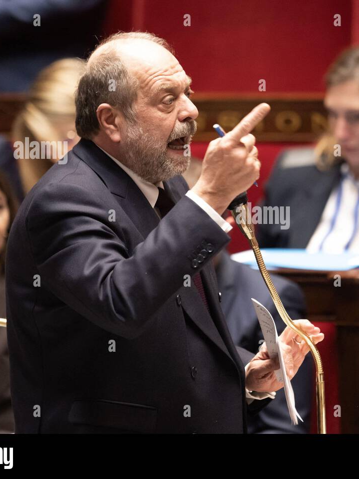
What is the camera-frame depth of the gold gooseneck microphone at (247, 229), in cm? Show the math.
Edge pixels: (233, 198), (326, 433)
True size parallel to the image plane ~ 34.1 cm
Size in the image = sqrt((326 - 233)**2 + (433 - 198)**2) = 253 px
Focal length ~ 1740 px
Distance from the camera = focal length * true size / size in the image = 1740 * 34.1 / 253 = 234.5 cm
